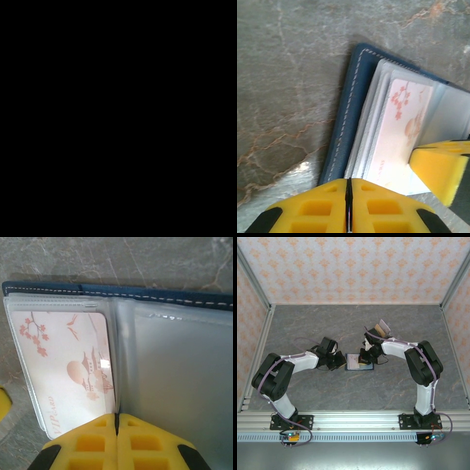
[INFO] tool tip to the sleeve located at 403,120: 0.056 m
